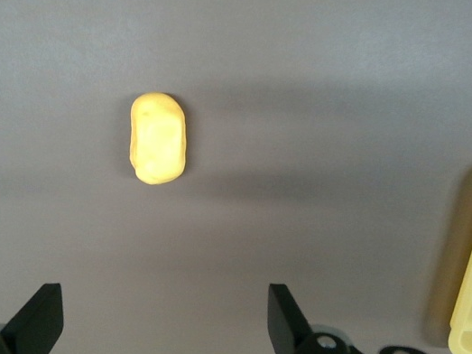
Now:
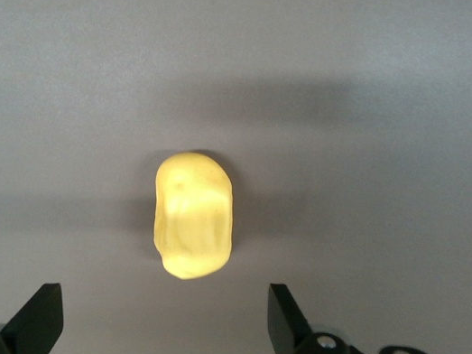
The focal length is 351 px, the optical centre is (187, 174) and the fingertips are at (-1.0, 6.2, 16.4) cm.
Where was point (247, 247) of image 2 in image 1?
[199, 167]
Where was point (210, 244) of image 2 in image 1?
[169, 155]
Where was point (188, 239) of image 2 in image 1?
[152, 151]
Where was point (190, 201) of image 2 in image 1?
[154, 124]
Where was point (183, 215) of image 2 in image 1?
[149, 133]
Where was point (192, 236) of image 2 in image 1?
[155, 148]
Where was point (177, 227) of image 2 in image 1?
[144, 142]
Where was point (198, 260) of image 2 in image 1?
[160, 167]
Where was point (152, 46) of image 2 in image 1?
[127, 15]
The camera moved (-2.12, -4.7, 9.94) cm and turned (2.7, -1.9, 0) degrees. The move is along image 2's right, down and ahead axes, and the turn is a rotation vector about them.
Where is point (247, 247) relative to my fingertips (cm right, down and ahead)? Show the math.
Match in image 1: (199, 167)
Lens distortion: small
Corrected for the turn = (199, 167) rotated by (-2.7, 1.9, 0) degrees = (211, 184)
Disparity in y = 184 - 247 = -63 px
Pixels from centre = 184 - 174 = 10 px
Depth = (focal length * move down - pixels from centre * move ahead) / disparity = (351 * (-4.7) - 10 * 9.94) / (-63) = (-1649.7 - 99.4) / (-63) = -1749.1 / (-63) = 27.8 cm
Right of the camera = (x - centre x) * depth / focal length = (247 - 187) * 27.8 / 351 = 4.8 cm
Down from the camera = (y - centre y) * depth / focal length = (247 - 174) * 27.8 / 351 = 5.8 cm
From the fingertips = (right, down, depth) - fingertips = (4.8, 5.8, 27.8) - (-1.0, 6.2, 16.4) = (5.8, -0.4, 11.4) cm
Between the fingers? no
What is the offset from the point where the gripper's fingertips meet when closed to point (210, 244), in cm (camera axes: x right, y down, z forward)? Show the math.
Match in image 1: (169, 155)
Lens distortion: small
Corrected for the turn = (169, 155) rotated by (-2.7, 1.9, 0) degrees = (181, 172)
Disparity in y = 172 - 244 = -72 px
Pixels from centre = 172 - 174 = -2 px
Depth = (focal length * move down - pixels from centre * move ahead) / disparity = (351 * (-4.7) - (-2) * 9.94) / (-72) = (-1649.7 - (-19.88)) / (-72) = -1629.82 / (-72) = 22.6 cm
Right of the camera = (x - centre x) * depth / focal length = (210 - 187) * 22.6 / 351 = 1.5 cm
Down from the camera = (y - centre y) * depth / focal length = (244 - 174) * 22.6 / 351 = 4.5 cm
From the fingertips = (right, down, depth) - fingertips = (1.5, 4.5, 22.6) - (-1.0, 6.2, 16.4) = (2.5, -1.7, 6.2) cm
Between the fingers? no
